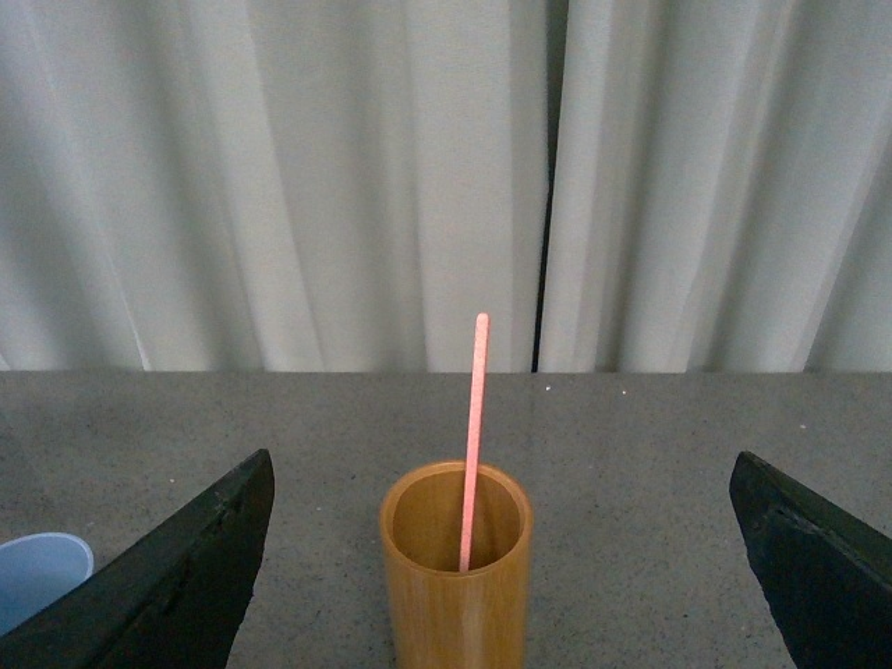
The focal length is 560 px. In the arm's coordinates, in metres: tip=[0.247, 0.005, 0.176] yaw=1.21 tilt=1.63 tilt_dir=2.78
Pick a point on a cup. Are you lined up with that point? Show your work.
Cup: pixel (463, 620)
Where the gripper would land if it went straight down: below the image
Offset right in the image ≈ -0.005 m
Offset up in the image ≈ 0.101 m
Image right, in the arm's axes = (cos(yaw), sin(yaw)) = (cos(1.21), sin(1.21)) = (0.353, 0.936)
Image up, in the arm's axes = (-sin(yaw), cos(yaw)) = (-0.936, 0.353)
Move = offset right × image right + offset up × image up = -0.005 × (0.353, 0.936) + 0.101 × (-0.936, 0.353) = (-0.096, 0.031) m
New position = tip + move = (0.247, 0.005) + (-0.096, 0.031) = (0.151, 0.036) m
Length of the move = √((-0.096)² + 0.031²) = 0.101 m
Lined up (within 0.02 m)? 0.101 ≥ 0.02, so no
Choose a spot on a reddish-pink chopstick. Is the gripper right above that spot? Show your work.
Reddish-pink chopstick: pixel (481, 333)
Where the gripper would land if it went straight down: below the image
Offset right in the image ≈ 0.009 m
Offset up in the image ≈ 0.197 m
Image right, in the arm's axes = (cos(yaw), sin(yaw)) = (cos(1.21), sin(1.21)) = (0.353, 0.936)
Image up, in the arm's axes = (-sin(yaw), cos(yaw)) = (-0.936, 0.353)
Move = offset right × image right + offset up × image up = 0.009 × (0.353, 0.936) + 0.197 × (-0.936, 0.353) = (-0.181, 0.078) m
New position = tip + move = (0.247, 0.005) + (-0.181, 0.078) = (0.066, 0.083) m
Length of the move = √((-0.181)² + 0.078²) = 0.197 m
Lined up (within 0.02 m)? 0.197 ≥ 0.02, so no
